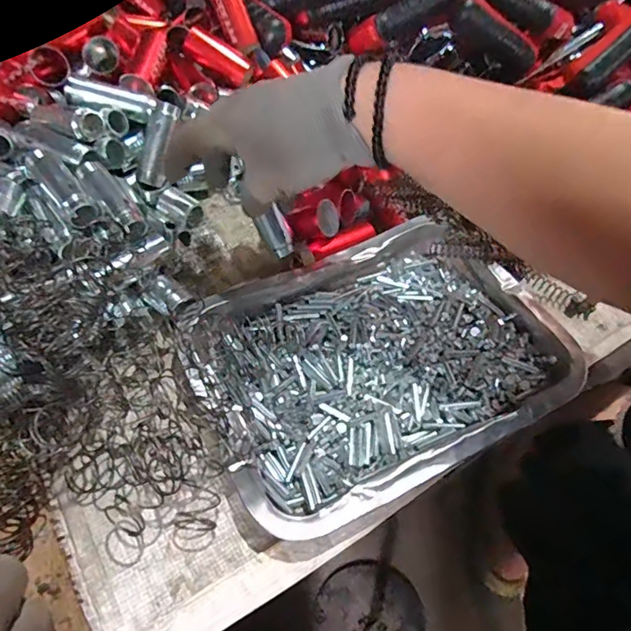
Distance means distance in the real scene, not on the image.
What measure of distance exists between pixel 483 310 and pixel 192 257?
24.0 cm

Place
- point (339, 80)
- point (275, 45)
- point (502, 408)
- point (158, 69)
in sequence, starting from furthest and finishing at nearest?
point (275, 45) → point (158, 69) → point (502, 408) → point (339, 80)

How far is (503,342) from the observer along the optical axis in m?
0.370

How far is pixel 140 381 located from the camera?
343 millimetres

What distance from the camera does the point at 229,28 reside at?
1.527 feet

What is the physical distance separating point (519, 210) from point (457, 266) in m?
0.161

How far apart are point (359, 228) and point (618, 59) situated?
0.361 meters

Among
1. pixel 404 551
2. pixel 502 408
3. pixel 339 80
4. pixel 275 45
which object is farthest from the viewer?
pixel 404 551

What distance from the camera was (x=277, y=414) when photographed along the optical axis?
1.090ft

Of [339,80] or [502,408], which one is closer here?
[339,80]

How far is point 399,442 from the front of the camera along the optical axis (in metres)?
0.327

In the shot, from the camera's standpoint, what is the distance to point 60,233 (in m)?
0.361

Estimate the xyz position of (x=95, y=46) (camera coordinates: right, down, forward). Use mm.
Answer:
(-184, -225, 411)

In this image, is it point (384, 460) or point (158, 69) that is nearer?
point (384, 460)

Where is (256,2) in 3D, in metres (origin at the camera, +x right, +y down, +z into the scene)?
(-0.059, -0.313, 0.494)

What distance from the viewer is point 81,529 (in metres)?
0.294

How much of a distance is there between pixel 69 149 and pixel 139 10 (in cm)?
27.9

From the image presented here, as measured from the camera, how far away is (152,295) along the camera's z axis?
372mm

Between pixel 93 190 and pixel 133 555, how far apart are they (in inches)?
10.28

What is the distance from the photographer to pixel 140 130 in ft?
1.430

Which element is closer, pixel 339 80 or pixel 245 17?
pixel 339 80

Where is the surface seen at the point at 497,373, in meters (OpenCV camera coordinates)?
(0.131, 0.042, 0.354)

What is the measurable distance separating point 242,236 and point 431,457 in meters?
0.250
